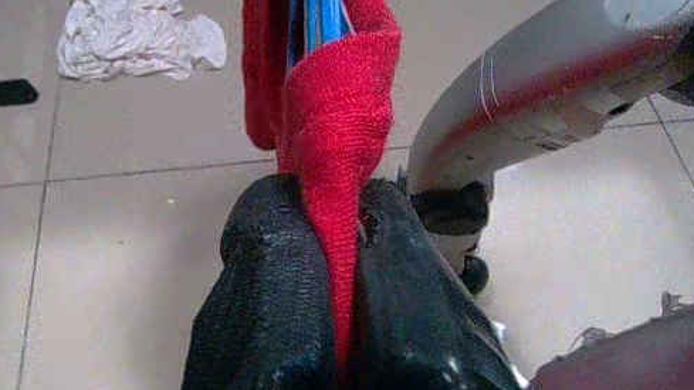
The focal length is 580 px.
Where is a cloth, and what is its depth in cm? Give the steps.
Position in the image: (122, 30)
Edges: (63, 31), (222, 31)
Apparent size = 222 - 63 = 159 px
Actual size ≈ 33.8 cm
Depth = focal length × actual size / apparent size = 580 × 33.8 / 159 = 123.3 cm
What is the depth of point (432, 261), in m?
0.07
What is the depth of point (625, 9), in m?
0.36
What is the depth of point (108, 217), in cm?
101.1
